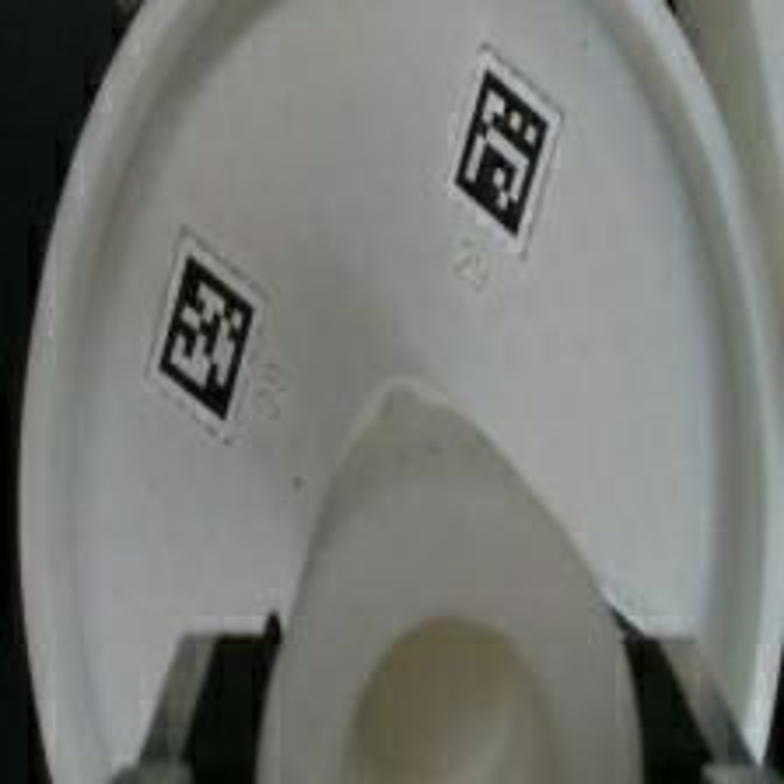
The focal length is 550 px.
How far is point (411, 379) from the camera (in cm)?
15.9
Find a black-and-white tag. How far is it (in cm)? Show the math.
Location: (509, 131)
Opposite edges: (455, 138), (549, 165)
Span in the image = √((549 − 455)² + (165 − 138)²) = 98 px
True span ≈ 2.7 cm
Distance from the camera = focal length × true span ÷ span in the image = 550 × 2.7 ÷ 98 = 15.2 cm
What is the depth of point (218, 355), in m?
0.16
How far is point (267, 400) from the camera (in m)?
0.16
